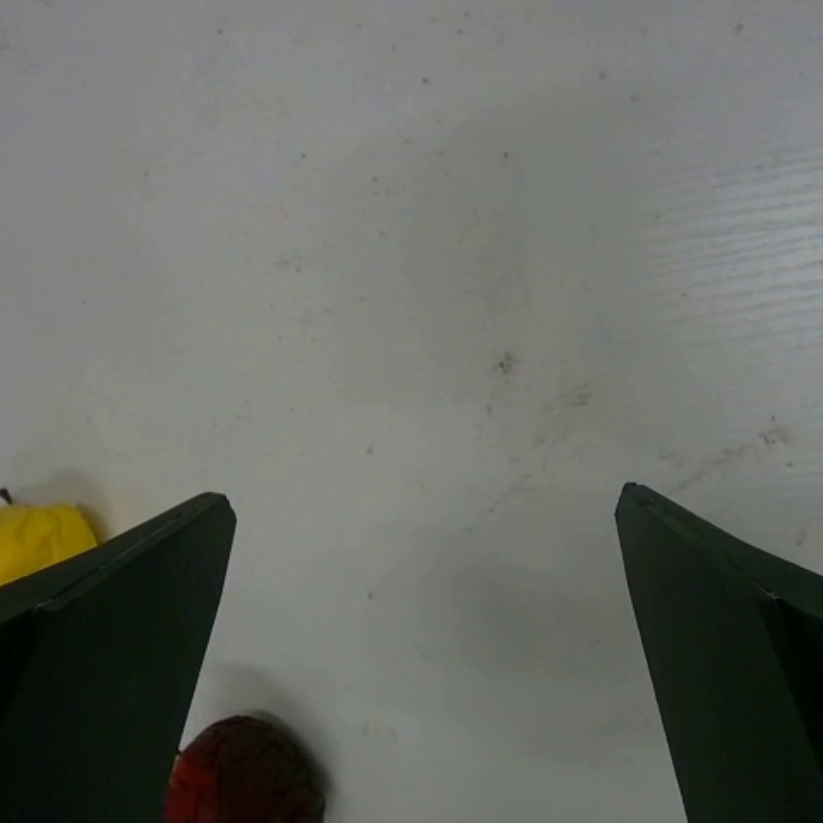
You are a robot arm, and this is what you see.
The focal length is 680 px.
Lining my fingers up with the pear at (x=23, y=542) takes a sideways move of 19.9 cm to the left.
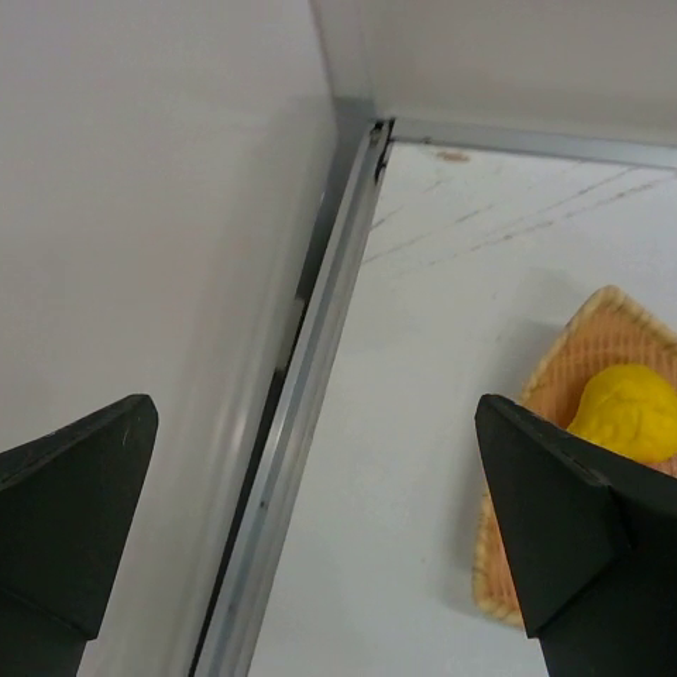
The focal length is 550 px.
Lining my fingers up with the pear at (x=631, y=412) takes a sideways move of 18.7 cm to the right.
